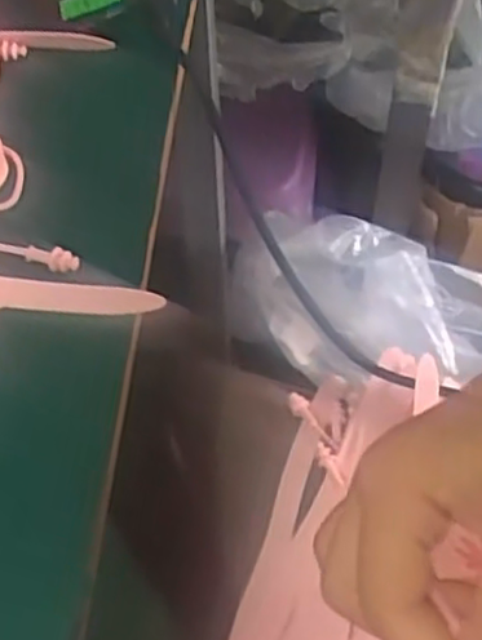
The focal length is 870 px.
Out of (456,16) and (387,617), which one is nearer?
(387,617)

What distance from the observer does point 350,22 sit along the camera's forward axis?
692 millimetres

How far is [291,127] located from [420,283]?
10.15 inches

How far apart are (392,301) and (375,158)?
0.25 metres

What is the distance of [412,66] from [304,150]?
0.29 meters

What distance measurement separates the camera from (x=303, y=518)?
1.495 ft

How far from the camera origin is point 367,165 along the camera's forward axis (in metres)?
1.05

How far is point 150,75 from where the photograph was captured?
474mm

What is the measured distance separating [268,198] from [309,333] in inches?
8.23

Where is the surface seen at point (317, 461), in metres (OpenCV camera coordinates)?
(0.039, 0.072, 0.453)

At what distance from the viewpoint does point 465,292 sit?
0.99 meters

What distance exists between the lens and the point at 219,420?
474 mm

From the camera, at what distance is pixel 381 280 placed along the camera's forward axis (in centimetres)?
84.7

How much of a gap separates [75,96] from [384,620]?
0.35 metres

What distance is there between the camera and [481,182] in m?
1.01

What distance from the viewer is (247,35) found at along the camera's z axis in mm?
766

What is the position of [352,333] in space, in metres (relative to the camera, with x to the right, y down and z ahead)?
(0.115, 0.013, 0.910)

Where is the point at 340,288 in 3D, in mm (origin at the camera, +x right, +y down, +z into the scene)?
(102, -34, 891)

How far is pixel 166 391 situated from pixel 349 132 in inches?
23.70
